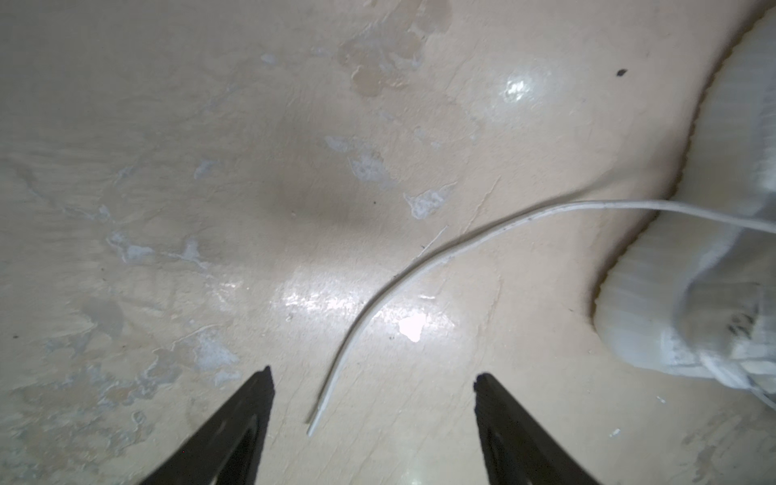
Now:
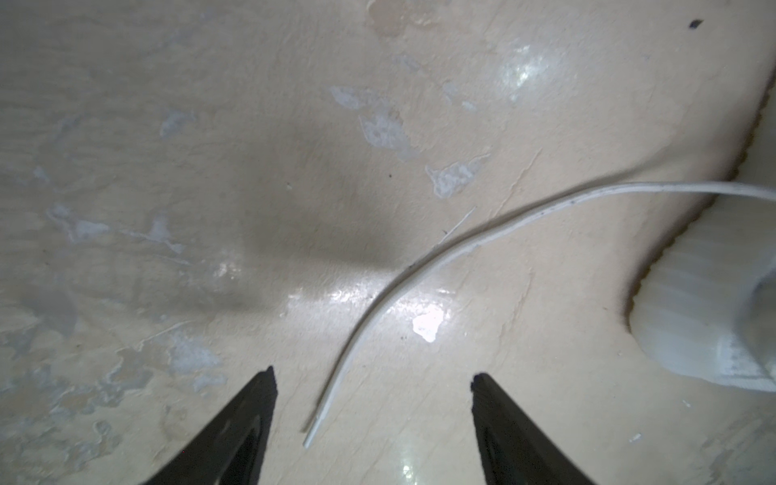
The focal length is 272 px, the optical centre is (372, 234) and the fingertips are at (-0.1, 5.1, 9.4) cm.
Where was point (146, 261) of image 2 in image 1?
[179, 276]
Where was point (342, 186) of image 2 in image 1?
[336, 212]
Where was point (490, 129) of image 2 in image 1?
[456, 163]
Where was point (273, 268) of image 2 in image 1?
[280, 279]
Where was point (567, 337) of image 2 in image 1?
[538, 336]
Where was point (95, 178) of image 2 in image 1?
[144, 212]
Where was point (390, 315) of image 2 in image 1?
[379, 318]
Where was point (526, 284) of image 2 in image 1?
[497, 290]
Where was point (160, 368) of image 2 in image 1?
[187, 365]
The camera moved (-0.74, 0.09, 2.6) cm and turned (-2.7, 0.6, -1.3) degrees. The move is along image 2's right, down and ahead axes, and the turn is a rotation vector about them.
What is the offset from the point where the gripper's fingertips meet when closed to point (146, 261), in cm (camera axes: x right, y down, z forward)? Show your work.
Match in image 1: (179, 276)
Lens distortion: small
Without the rotation = (179, 276) rotated by (2.7, -0.6, 1.3) degrees = (175, 259)
Disparity in x = 175 - 146 = 29 px
Pixels from centre = 175 - 372 = -197 px
Depth = (focal length * move right - pixels from centre * move ahead) / disparity = (272 * (-0.74) - (-197) * 2.6) / 29 = (-201.28 - (-512.2)) / 29 = 310.92 / 29 = 10.7 cm
Right of the camera = (x - centre x) * depth / focal length = (146 - 372) * 10.7 / 272 = -8.9 cm
Down from the camera = (y - centre y) * depth / focal length = (261 - 234) * 10.7 / 272 = 1.1 cm
From the fingertips = (right, down, depth) - fingertips = (-8.9, 1.1, 10.7) - (-0.1, 5.1, 9.4) = (-8.8, -4.0, 1.3) cm
Between the fingers? no
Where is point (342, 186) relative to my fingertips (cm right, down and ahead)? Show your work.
Match in image 1: (336, 212)
Lens distortion: small, but non-square pixels can throw off triangulation
Depth: about 11.1 cm
Right of the camera: about -1.2 cm
Down from the camera: about -1.8 cm
From the fingertips = (right, down, depth) - fingertips = (-1.2, -1.8, 11.1) - (-0.1, 5.1, 9.4) = (-1.1, -6.9, 1.7) cm
Between the fingers? no
